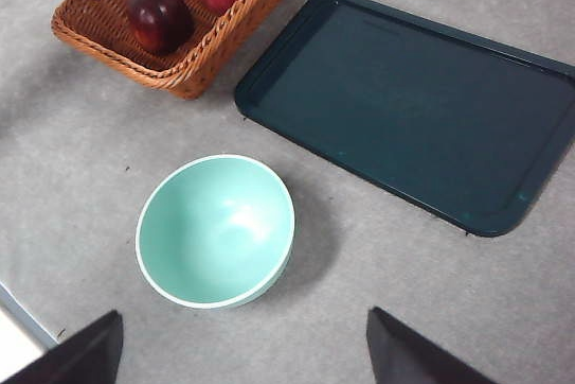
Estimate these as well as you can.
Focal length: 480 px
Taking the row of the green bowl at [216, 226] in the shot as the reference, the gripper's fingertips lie below it.
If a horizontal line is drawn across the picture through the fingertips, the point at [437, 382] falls below it.
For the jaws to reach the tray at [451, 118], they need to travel 16.8cm right, 0.1cm up and 28.5cm forward.
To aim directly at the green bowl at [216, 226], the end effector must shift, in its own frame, down.
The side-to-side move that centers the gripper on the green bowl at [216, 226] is 2.4cm left.
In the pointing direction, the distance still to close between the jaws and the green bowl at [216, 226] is 26.2cm.
